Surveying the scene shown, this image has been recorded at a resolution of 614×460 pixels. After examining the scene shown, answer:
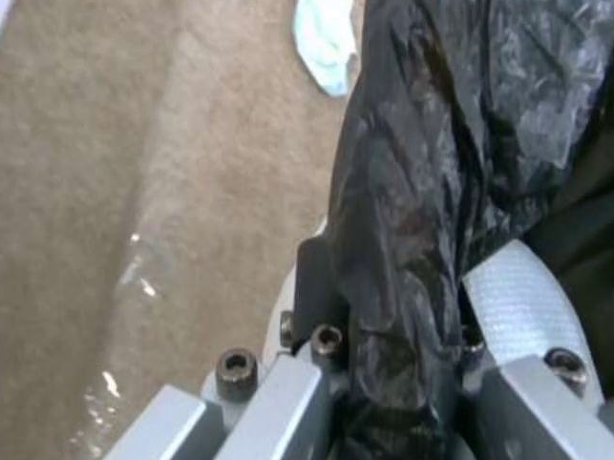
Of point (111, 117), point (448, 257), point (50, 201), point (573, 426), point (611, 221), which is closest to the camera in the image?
point (573, 426)

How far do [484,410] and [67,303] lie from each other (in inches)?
15.05

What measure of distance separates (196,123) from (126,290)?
14.3 cm

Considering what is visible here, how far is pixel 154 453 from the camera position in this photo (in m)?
0.074

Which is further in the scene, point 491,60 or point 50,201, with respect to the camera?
point 50,201

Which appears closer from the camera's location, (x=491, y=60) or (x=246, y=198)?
(x=491, y=60)

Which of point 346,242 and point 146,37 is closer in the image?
point 346,242

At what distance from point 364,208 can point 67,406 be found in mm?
357

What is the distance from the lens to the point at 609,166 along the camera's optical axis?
0.645 ft

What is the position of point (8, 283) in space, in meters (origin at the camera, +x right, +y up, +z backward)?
(-0.241, -0.033, -0.383)

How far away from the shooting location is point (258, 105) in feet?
1.648

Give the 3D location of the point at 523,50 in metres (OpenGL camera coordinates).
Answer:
(0.046, 0.029, -0.097)

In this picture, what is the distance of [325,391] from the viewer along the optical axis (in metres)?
0.090

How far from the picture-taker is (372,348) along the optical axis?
0.302 ft

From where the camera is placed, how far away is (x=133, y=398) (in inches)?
15.34

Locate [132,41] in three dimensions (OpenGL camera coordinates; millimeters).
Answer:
(-175, 143, -475)

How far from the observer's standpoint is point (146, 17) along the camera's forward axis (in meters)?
0.487

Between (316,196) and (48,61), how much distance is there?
0.273 m

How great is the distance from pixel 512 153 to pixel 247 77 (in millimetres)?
436

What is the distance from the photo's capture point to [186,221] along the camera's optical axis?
0.443m

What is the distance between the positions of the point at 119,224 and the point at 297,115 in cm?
20.4

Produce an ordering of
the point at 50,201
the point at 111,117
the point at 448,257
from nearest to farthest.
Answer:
1. the point at 448,257
2. the point at 50,201
3. the point at 111,117

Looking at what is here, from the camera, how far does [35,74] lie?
1.425 ft
